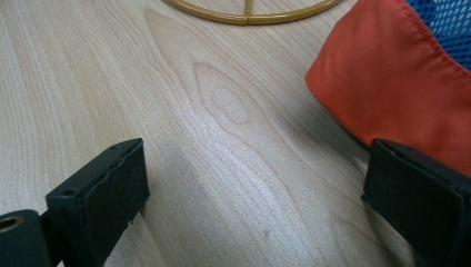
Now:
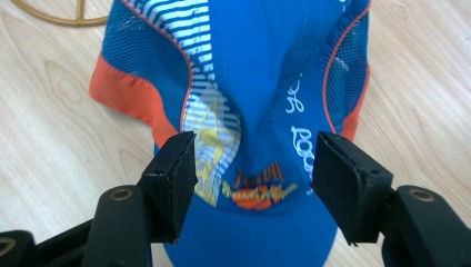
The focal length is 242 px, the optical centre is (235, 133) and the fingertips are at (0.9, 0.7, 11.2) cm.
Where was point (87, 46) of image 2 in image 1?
[257, 47]
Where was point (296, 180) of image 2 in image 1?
out of view
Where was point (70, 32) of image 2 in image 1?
[233, 31]
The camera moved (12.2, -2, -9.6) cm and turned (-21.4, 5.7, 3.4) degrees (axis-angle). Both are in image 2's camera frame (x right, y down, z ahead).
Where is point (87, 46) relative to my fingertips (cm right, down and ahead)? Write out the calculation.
Match in image 1: (257, 47)
Lens distortion: small
Corrected for the turn = (257, 47) rotated by (21.4, -5.7, -3.4) degrees = (225, -77)
Shift in x = 225 − 87 = 138 px
Pixels from centre = 225 − 235 = -10 px
Depth = (focal length × move right − pixels from centre × move ahead) ÷ shift = (242 × 12.2 − (-10) × (-9.6)) ÷ 138 = (2952.4 − 96) ÷ 138 = 2856.4 ÷ 138 = 20.7 cm
Right of the camera ≈ -12.8 cm
Down from the camera ≈ -7.5 cm
Offset = (right, down, depth) − fingertips = (-12.8, -7.5, 20.7) − (0.9, 0.7, 11.2) = (-13.7, -8.2, 9.5) cm
Between the fingers? no
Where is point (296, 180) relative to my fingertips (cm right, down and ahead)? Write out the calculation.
Match in image 1: out of view, so can't triangulate
Estimated depth ≈ 14.4 cm
Right of the camera = (x − centre x) × depth ÷ focal length = (296 − 235) × 14.4 ÷ 242 = 3.6 cm
Down from the camera = (y − centre y) × depth ÷ focal length = (180 − 133) × 14.4 ÷ 242 = 2.8 cm
Offset = (right, down, depth) − fingertips = (3.6, 2.8, 14.4) − (0.9, 0.7, 11.2) = (2.7, 2.1, 3.2) cm
Between the fingers? no
